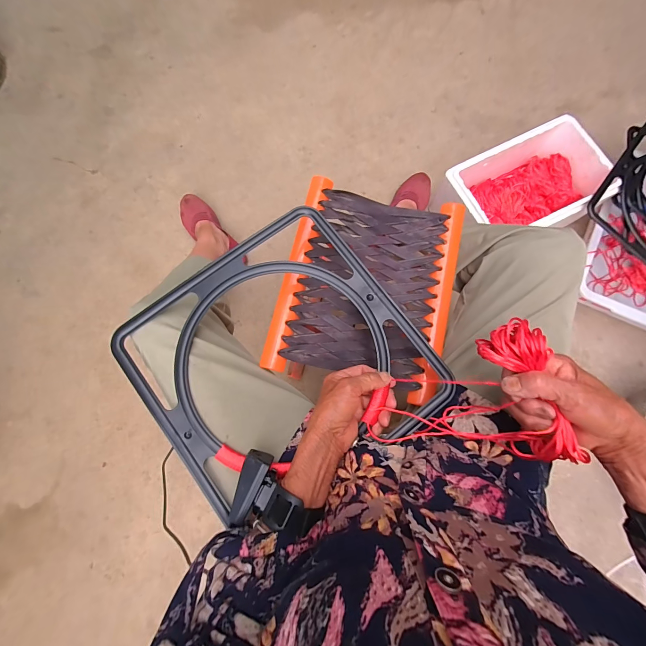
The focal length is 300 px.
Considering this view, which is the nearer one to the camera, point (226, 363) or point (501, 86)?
point (226, 363)

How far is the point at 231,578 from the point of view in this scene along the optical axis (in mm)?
257

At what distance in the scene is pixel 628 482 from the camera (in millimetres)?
273

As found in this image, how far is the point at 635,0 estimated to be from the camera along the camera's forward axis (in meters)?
0.984

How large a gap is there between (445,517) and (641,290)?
0.905m

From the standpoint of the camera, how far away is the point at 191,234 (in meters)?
0.782

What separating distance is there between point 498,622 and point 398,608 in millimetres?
51

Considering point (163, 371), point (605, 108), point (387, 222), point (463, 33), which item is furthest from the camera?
point (463, 33)

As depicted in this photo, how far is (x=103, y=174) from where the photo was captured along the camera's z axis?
85.3cm

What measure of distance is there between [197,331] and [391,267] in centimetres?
29.9

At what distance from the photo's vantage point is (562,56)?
3.043 ft

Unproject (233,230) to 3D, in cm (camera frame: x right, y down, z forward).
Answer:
(-23.8, -24.6, 79.9)

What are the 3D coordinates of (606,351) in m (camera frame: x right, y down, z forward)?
(0.695, 0.069, 0.738)

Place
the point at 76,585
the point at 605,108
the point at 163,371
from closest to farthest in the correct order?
the point at 163,371, the point at 76,585, the point at 605,108

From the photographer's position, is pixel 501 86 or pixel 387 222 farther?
pixel 501 86

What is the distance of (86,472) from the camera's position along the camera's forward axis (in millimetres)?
696

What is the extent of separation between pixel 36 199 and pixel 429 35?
1.295 meters

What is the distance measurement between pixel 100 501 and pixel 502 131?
1426mm

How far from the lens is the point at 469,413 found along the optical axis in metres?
0.378

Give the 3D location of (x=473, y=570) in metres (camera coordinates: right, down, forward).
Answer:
(0.094, 0.154, 0.187)

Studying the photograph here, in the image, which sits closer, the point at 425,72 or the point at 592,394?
the point at 592,394

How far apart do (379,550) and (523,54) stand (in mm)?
1357

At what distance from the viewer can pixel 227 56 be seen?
0.962 metres
